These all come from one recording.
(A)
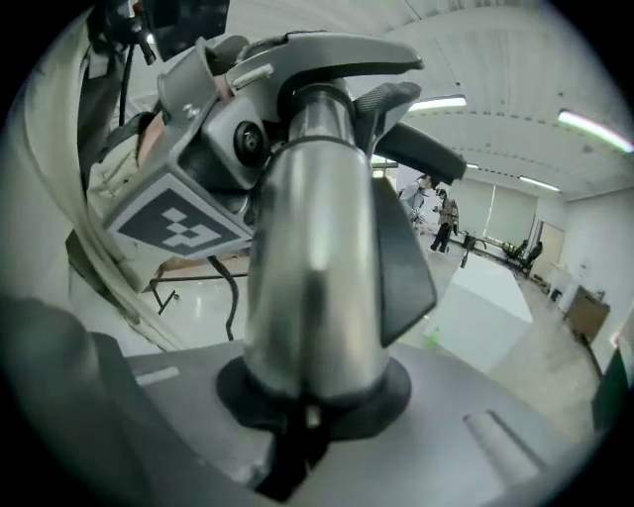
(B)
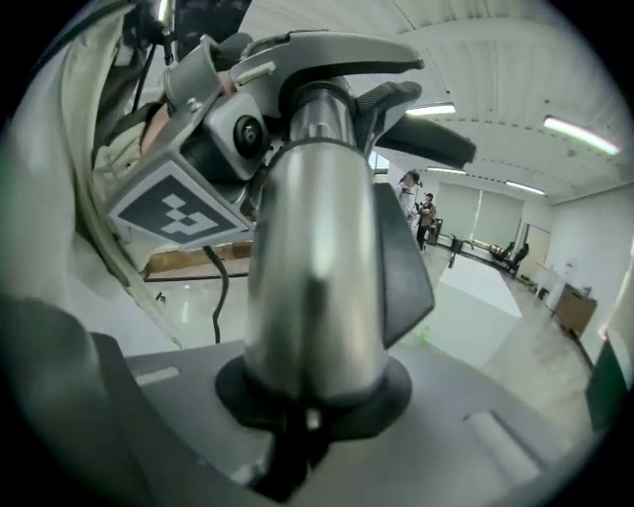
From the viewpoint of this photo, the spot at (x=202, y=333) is 0.910 m away.
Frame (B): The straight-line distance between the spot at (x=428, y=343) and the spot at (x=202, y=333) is 1.896 m.
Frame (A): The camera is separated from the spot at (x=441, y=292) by 1.728 m.
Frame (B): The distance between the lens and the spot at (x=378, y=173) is 6.241 m.
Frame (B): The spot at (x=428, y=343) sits 1.032 m from the camera.
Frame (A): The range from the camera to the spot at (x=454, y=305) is 0.879 m.
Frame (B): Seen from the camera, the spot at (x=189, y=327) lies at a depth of 0.916 m.
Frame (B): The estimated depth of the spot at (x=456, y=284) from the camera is 0.906 m.
